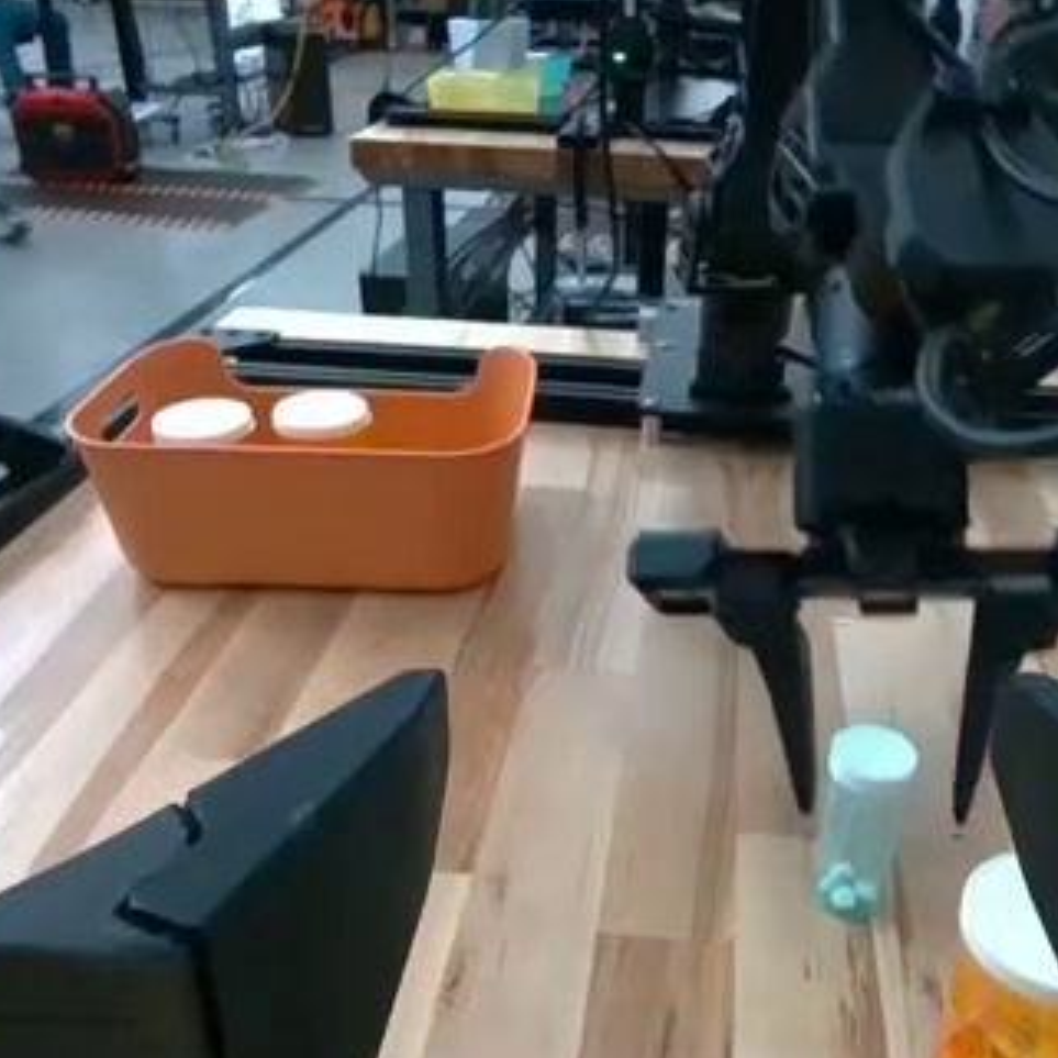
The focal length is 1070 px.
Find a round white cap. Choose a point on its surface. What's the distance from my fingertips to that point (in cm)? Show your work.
Where the fingertips would meet: at (745, 727), depth ≈ 11.0 cm
Round white cap: at (321, 413), depth ≈ 52.1 cm
Forward = object depth - fingertip depth = 52.1 - 11.0 = 41.1 cm
Right of the fingertips ≈ -16.9 cm
Down from the fingertips ≈ -8.1 cm
Total distance = sqrt(forward^2 + right^2 + down^2) = sqrt(41.1^2 + (-16.9)^2 + (-8.1)^2) = 45.2 cm
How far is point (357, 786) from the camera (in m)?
0.08
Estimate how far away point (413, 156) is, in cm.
160.0
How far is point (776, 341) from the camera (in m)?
0.66
